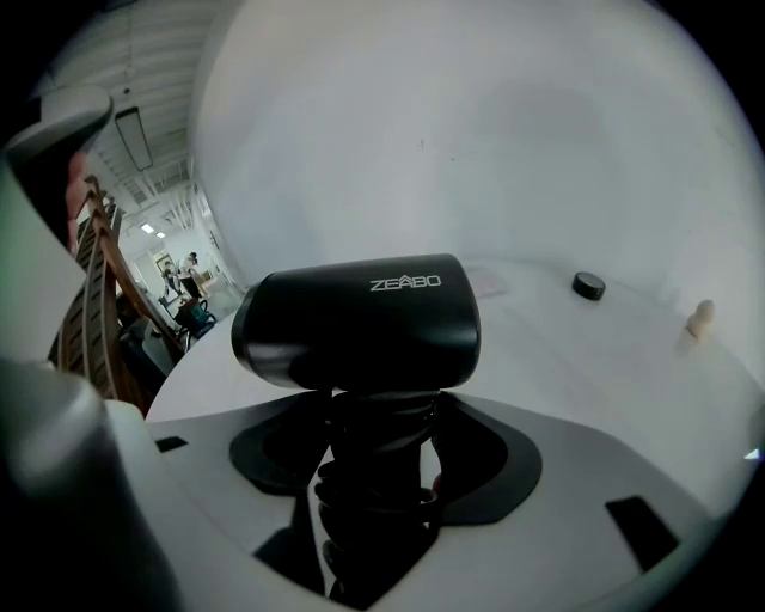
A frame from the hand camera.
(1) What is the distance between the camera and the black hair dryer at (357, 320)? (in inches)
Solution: 3.2 inches
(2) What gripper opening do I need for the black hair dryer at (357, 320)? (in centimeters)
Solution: 6.9 centimeters
